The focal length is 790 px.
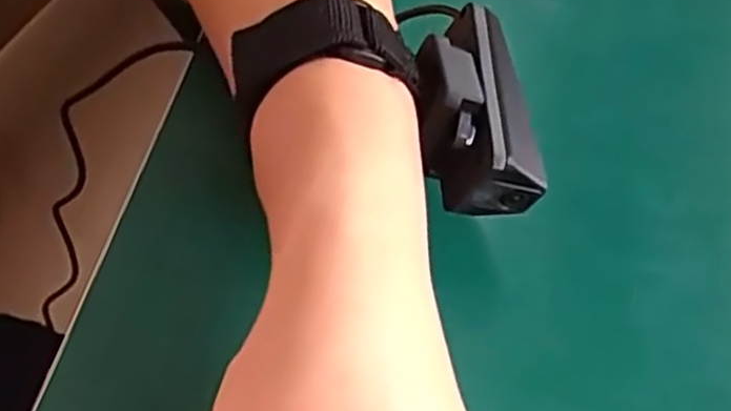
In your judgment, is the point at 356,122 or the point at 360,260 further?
the point at 356,122

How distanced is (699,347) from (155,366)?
18.8 cm

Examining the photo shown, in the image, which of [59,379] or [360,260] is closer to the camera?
[360,260]

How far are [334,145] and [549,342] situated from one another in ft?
0.413

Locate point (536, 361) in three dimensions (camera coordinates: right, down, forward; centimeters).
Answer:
(6.2, 5.6, 28.1)

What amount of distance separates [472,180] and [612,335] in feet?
0.276

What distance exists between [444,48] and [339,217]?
0.282 feet

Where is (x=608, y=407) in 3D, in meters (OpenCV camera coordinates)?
(0.085, 0.070, 0.269)

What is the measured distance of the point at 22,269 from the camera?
26.95 inches

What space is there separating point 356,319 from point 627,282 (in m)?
0.147

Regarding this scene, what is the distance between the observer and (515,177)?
247 mm

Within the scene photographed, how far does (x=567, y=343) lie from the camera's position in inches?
11.14

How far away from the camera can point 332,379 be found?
0.178 metres

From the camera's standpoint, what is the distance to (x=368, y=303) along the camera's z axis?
189mm

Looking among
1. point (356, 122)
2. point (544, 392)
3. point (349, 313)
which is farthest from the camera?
point (544, 392)

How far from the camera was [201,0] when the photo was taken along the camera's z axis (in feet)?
1.025

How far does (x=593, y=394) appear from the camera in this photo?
27.1 centimetres

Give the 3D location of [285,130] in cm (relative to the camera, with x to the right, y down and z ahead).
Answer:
(-2.2, -2.1, 22.6)

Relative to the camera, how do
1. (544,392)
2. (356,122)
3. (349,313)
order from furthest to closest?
1. (544,392)
2. (356,122)
3. (349,313)

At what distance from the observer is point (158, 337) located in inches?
9.51

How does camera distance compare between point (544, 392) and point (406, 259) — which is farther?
point (544, 392)

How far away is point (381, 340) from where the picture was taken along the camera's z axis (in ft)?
0.613

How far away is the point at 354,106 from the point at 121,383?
0.109 meters
